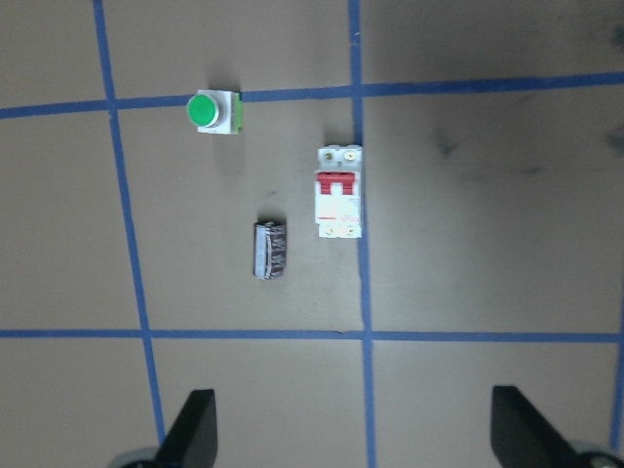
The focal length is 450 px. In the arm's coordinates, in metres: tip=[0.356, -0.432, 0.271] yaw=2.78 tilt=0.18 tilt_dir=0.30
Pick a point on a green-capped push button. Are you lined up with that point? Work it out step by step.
Green-capped push button: pixel (202, 109)
Spot straight below the gripper: (369, 233)
Error right in the picture ~ -0.132 m
Error up in the picture ~ 0.112 m
Picture right, in the arm's axes = (cos(yaw), sin(yaw)) = (cos(2.78), sin(2.78)) = (-0.935, 0.354)
Picture up, in the arm's axes = (-sin(yaw), cos(yaw)) = (-0.354, -0.935)
Move = error right * picture right + error up * picture up = -0.132 * (-0.935, 0.354) + 0.112 * (-0.354, -0.935) = (0.084, -0.151) m
Goal = tip + move = (0.356, -0.432) + (0.084, -0.151) = (0.440, -0.583) m
Distance to move = sqrt(0.084**2 + (-0.151)**2) = 0.173 m
Lined up (within 0.02 m)? 0.173 >= 0.02, so no
